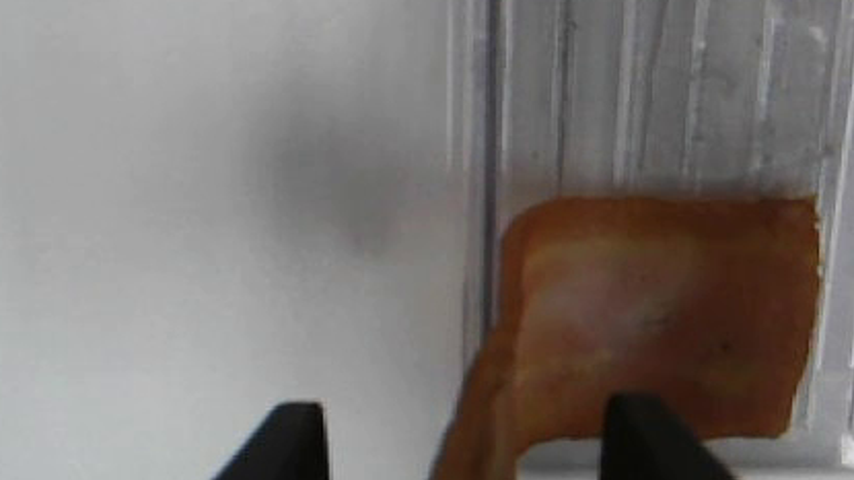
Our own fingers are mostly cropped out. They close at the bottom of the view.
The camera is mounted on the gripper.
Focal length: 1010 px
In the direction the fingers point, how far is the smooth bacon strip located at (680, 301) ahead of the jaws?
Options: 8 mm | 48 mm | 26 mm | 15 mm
48 mm
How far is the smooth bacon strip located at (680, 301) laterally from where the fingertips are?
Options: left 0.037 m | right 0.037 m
right 0.037 m
